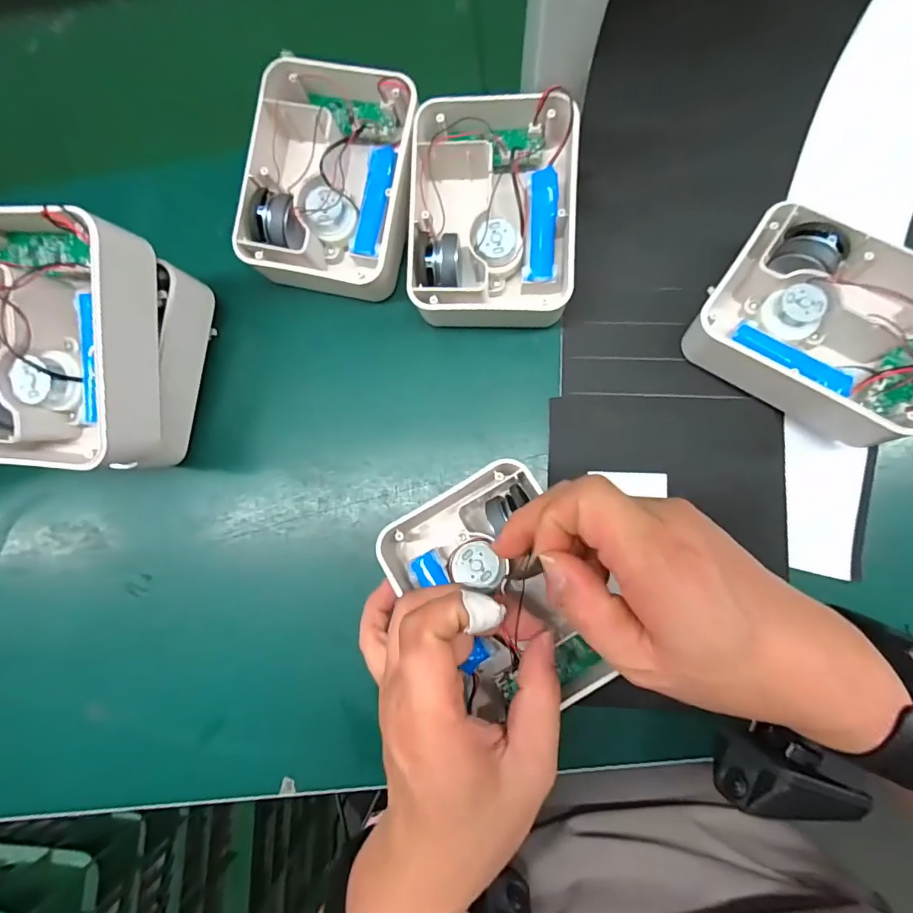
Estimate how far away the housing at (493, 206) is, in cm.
29.9
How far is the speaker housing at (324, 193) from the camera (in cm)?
31.1
